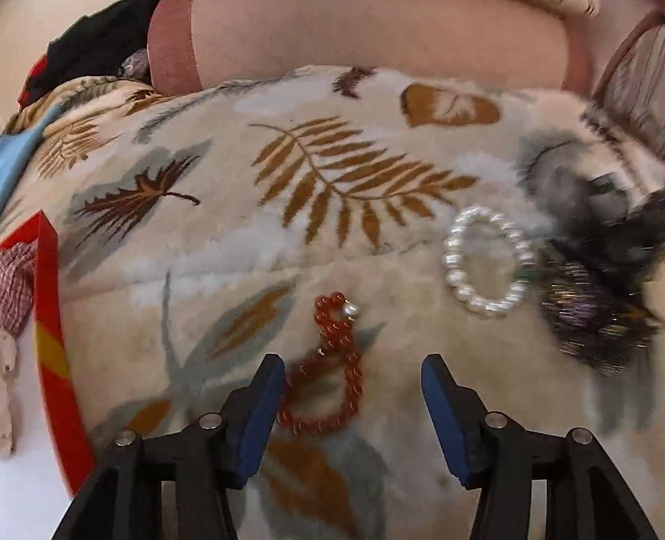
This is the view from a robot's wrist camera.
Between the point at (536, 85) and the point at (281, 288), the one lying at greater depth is the point at (536, 85).
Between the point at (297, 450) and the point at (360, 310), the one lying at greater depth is the point at (360, 310).
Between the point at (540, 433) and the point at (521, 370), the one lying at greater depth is the point at (521, 370).
